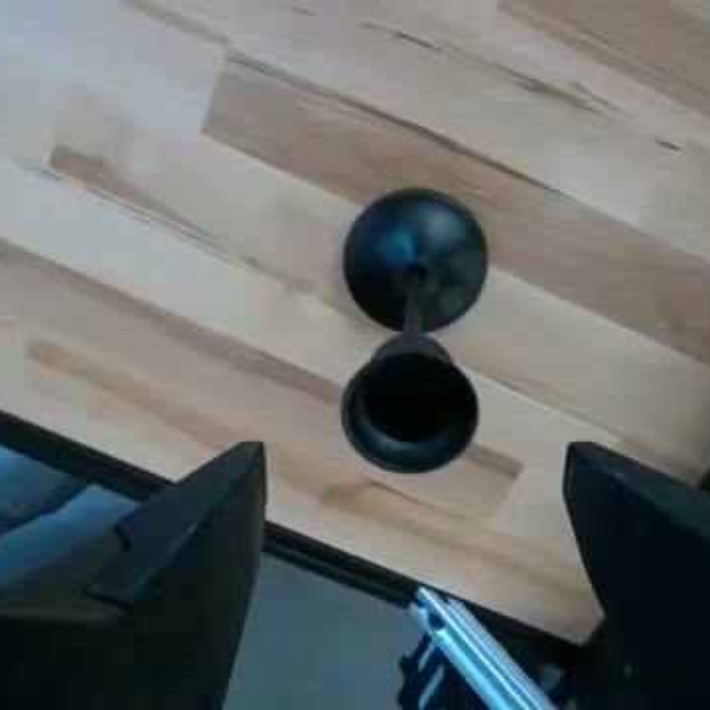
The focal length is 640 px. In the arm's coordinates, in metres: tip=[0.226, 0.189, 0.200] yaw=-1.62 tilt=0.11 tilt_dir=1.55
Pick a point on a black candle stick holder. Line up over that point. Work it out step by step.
Black candle stick holder: at (415, 259)
Where the gripper would land: (433, 363)
Error right in the picture ≈ -0.010 m
Error up in the picture ≈ -0.006 m, ignoring height (the point only appears above the landing spot because of the viewpoint)
Picture right, in the arm's axes = (cos(yaw), sin(yaw)) = (cos(-1.62), sin(-1.62)) = (-0.049, -0.999)
Picture up, in the arm's axes = (-sin(yaw), cos(yaw)) = (0.999, -0.049)
Move = error right × picture right + error up × picture up = -0.010 × (-0.049, -0.999) + (-0.006) × (0.999, -0.049) = (-0.006, 0.010) m
Goal = tip + move = (0.226, 0.189) + (-0.006, 0.010) = (0.220, 0.199) m
Distance to move = √((-0.006)² + 0.010²) = 0.012 m
Lined up already (within 0.02 m)? 0.012 < 0.02, so yes
